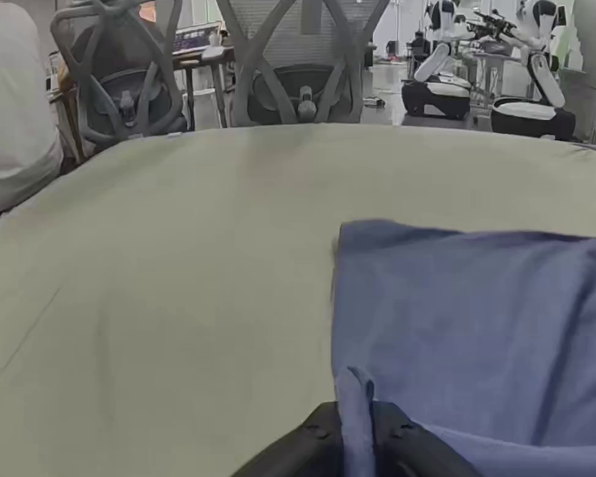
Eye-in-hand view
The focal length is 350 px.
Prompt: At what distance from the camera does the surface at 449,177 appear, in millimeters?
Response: 558

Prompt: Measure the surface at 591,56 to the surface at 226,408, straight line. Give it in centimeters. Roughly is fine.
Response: 360

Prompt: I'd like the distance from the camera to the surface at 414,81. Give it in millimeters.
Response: 3236

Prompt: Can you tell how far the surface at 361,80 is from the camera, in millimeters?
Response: 1128

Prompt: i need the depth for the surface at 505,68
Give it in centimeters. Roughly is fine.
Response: 297

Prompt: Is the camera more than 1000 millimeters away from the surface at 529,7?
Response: yes

